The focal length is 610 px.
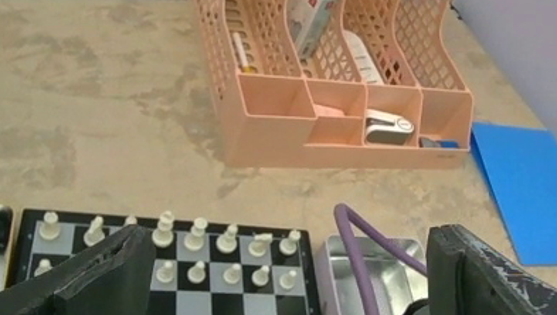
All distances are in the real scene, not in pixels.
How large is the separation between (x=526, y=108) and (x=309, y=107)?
471 millimetres

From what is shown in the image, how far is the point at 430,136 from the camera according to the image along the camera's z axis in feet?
2.674

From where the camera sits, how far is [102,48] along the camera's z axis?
76.3cm

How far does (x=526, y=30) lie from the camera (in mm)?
1018

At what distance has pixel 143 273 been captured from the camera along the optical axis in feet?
0.470

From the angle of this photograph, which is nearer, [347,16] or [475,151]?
[475,151]

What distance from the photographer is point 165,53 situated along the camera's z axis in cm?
79.3

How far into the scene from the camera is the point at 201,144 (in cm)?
71.6

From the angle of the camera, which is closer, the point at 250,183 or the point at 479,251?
the point at 479,251

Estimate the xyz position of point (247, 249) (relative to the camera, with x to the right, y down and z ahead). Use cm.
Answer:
(-3.0, 9.1, 62.3)

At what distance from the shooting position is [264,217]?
676mm

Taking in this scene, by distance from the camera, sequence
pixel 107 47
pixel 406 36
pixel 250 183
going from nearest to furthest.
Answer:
pixel 250 183 → pixel 107 47 → pixel 406 36

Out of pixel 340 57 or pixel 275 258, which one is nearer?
pixel 275 258

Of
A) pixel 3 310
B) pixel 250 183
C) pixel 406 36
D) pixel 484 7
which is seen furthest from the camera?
pixel 484 7

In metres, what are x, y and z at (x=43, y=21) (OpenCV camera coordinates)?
(-0.285, -0.166, 0.761)

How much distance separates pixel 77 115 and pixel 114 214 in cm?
13.4

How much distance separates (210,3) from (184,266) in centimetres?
36.4

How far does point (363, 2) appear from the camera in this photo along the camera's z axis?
0.907 meters

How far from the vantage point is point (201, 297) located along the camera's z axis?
0.576 m

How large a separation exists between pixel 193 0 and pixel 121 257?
0.773 meters

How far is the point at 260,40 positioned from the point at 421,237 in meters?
0.348

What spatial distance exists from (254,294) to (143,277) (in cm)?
46.3

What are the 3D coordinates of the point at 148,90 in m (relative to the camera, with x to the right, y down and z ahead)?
(-0.154, -0.081, 0.742)
